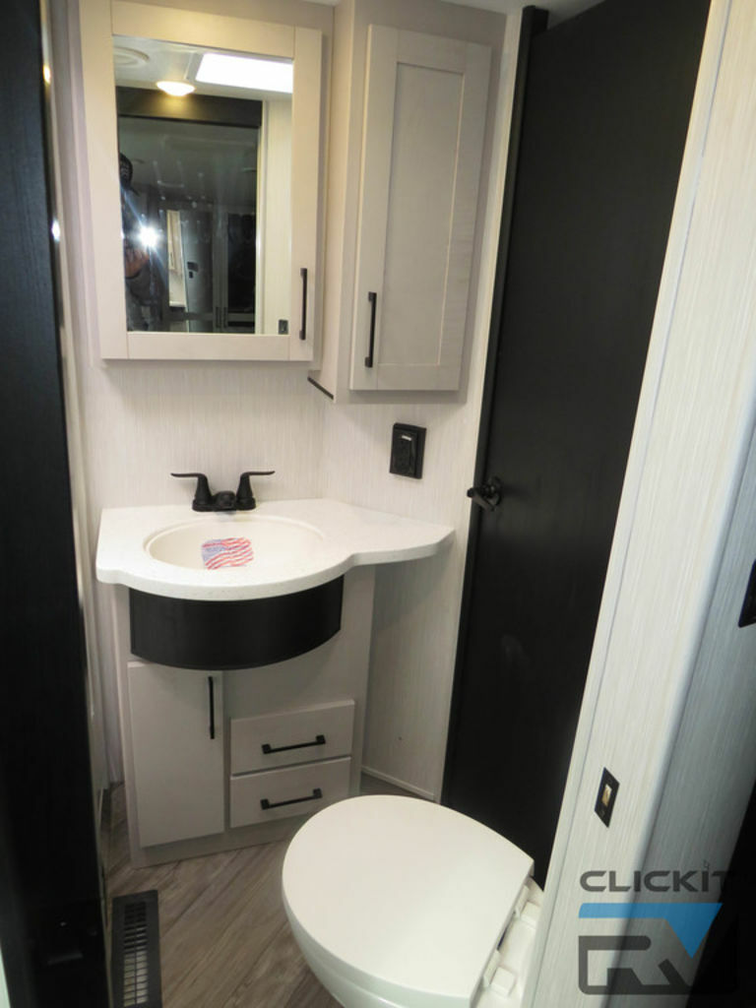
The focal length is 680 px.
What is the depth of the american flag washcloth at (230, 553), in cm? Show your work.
Edges: (201, 555), (253, 550)
True span ≈ 13.0 cm
Span in the image = √((253 − 201)² + (555 − 550)²) = 52 px
Distance = focal length × true span ÷ span in the image = 680 × 13.0 ÷ 52 = 170.0 cm
